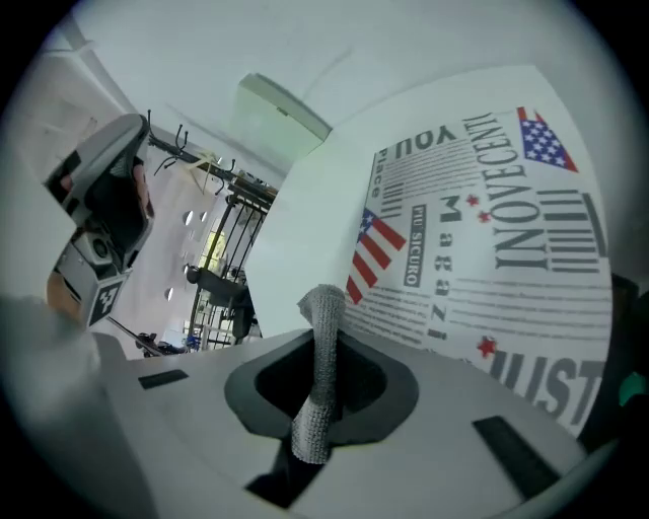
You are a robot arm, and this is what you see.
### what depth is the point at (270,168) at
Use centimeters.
It's 96.5 centimeters away.

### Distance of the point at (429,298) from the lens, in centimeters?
Depth: 7.5 centimeters.

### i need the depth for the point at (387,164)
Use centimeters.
I'd estimate 13.4 centimeters.

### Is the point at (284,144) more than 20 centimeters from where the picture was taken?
yes

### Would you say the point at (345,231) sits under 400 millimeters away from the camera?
yes

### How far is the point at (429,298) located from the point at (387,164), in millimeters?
Somewhere around 129 millimeters.

